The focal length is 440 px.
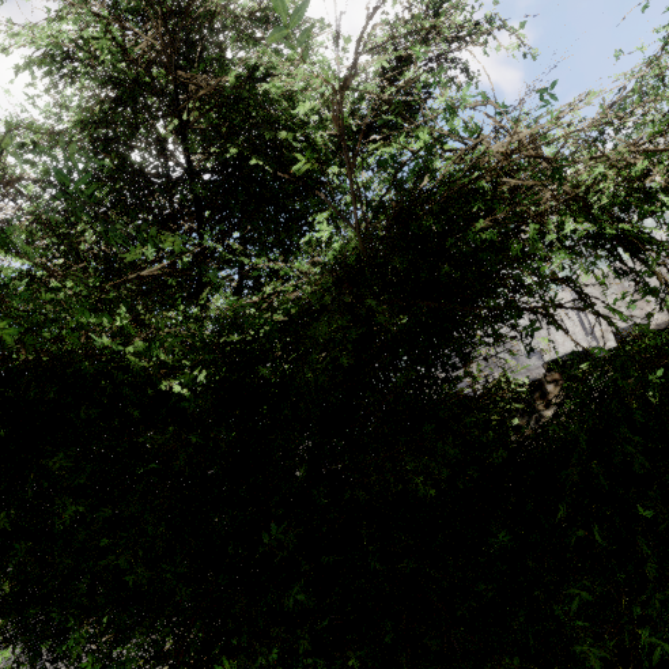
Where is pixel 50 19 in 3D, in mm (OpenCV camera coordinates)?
(-1969, -2216, 3155)

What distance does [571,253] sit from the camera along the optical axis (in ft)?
7.84

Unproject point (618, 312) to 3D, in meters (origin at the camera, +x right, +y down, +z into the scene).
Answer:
(1.51, -0.12, 2.17)

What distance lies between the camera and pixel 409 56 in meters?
5.37

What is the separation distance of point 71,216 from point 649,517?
654 cm

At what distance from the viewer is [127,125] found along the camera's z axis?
413cm

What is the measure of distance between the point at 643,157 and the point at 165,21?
12.0 feet

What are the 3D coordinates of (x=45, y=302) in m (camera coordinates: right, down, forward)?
(-3.37, -0.39, 5.48)

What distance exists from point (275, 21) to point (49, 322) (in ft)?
20.3

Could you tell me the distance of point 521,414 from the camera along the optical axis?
7.92m

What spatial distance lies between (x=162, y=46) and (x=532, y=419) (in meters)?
7.71

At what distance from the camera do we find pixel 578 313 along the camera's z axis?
36279mm

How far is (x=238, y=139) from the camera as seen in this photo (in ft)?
14.4

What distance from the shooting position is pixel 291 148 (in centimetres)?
449

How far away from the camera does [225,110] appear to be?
4509 mm

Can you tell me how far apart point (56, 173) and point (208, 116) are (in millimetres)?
3461

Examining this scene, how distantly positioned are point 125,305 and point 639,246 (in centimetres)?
268

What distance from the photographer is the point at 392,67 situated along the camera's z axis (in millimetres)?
5105
